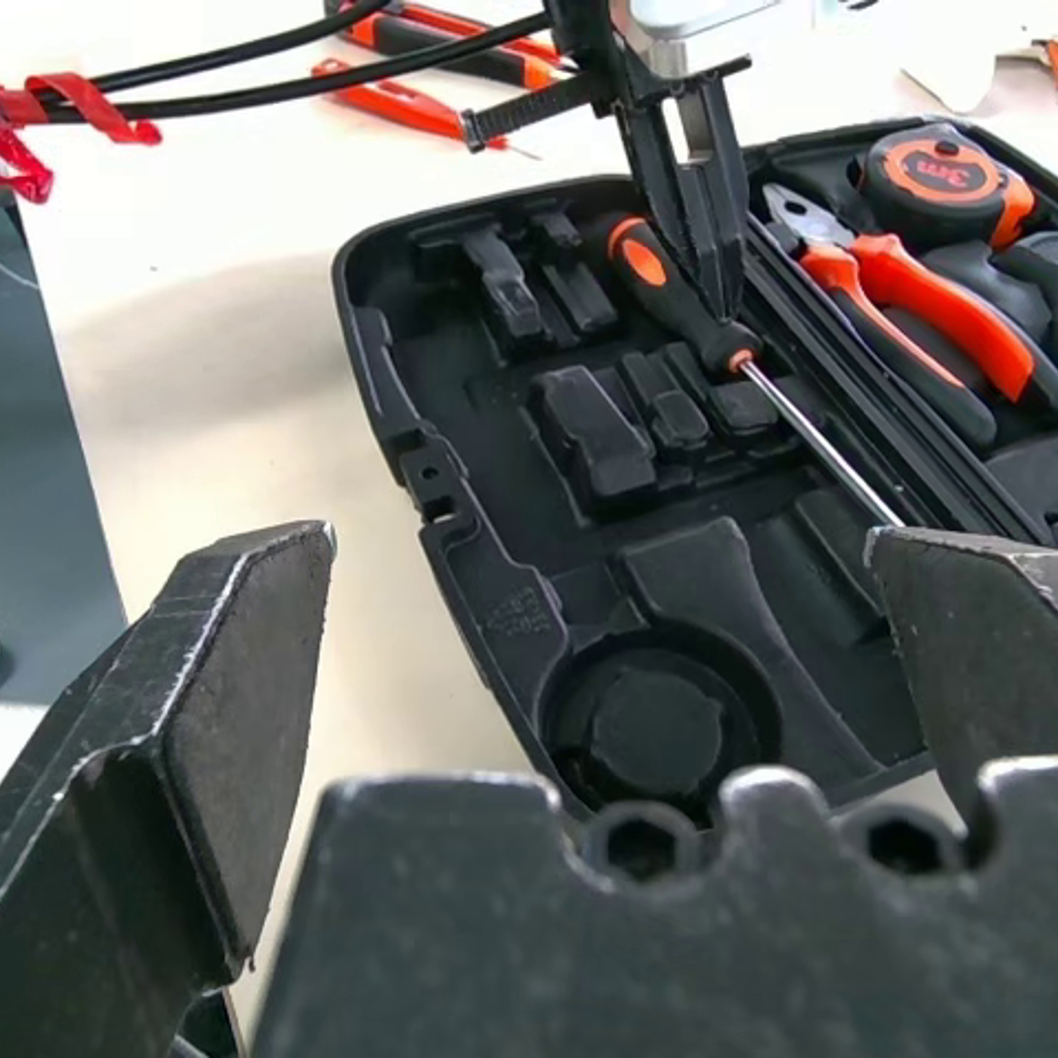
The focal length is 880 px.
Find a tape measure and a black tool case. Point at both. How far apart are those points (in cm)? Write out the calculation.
Tape measure: pixel (935, 188), depth ≈ 32.2 cm
Black tool case: pixel (640, 545), depth ≈ 23.5 cm
Gap in the image plane ≈ 17.6 cm
Depth gap = 32.2 - 23.5 = 8.7 cm
Distance = √(gap in the image plane² + depth gap²) = √(17.6² + 8.7²) = 19.6 cm
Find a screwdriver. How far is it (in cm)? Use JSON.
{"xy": [724, 347], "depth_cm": 28.0}
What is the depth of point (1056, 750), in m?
0.068
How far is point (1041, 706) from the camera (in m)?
0.070
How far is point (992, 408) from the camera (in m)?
0.280
